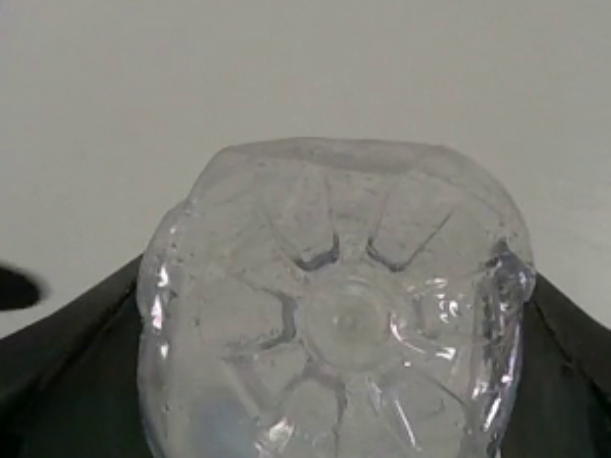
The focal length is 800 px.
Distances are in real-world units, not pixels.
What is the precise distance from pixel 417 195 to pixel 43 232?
0.53m

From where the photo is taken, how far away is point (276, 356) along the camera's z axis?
0.12 m

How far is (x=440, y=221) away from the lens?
0.13m

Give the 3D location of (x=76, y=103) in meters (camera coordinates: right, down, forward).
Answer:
(-0.178, -0.099, 0.635)

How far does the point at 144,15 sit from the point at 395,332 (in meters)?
0.54

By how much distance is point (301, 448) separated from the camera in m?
0.12

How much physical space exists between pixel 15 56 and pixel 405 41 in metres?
0.43

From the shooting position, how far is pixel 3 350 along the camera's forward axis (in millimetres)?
100

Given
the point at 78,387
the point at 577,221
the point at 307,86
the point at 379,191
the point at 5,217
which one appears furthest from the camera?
the point at 5,217

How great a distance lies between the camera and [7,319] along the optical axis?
0.61 meters

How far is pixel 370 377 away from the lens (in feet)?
0.39

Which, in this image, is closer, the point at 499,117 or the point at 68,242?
the point at 499,117

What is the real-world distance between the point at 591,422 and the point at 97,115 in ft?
1.89

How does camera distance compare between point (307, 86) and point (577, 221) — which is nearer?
point (577, 221)

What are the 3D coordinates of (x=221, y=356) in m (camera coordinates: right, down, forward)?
(-0.012, 0.019, 0.122)

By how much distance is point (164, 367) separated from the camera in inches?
4.86

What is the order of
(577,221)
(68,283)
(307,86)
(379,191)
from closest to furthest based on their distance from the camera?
(379,191), (577,221), (307,86), (68,283)

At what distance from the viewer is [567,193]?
0.35 m

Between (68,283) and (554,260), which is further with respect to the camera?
(68,283)

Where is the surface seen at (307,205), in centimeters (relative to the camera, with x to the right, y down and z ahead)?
(0.1, -0.4, 12.9)

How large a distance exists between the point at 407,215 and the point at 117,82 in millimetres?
517

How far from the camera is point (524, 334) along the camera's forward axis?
11.1cm
